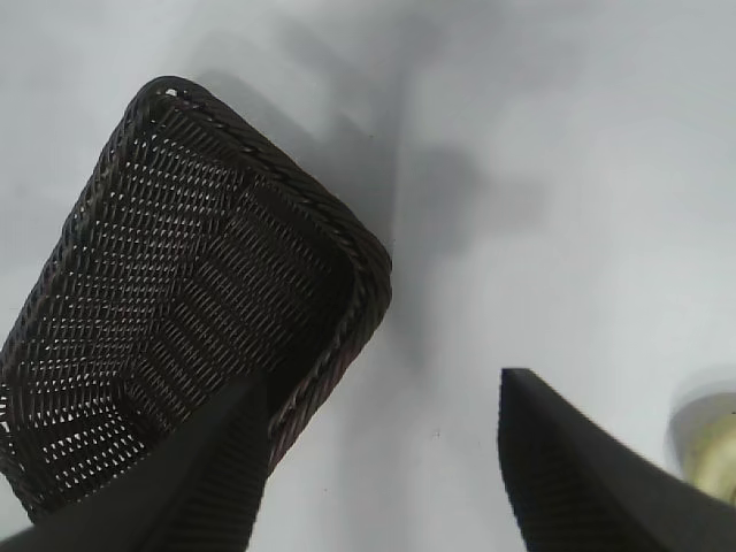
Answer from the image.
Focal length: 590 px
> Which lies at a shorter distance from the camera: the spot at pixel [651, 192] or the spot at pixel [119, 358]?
The spot at pixel [651, 192], it seems.
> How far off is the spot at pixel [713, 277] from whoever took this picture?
Close to 29.7 cm.
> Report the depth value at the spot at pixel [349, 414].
38.1 cm or so.
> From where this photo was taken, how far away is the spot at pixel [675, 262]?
I'd say 30.4 cm.
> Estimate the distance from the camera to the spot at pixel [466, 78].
The spot at pixel [466, 78] sits about 36.3 cm away.
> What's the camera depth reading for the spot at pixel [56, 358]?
Roughly 37.7 cm from the viewpoint.
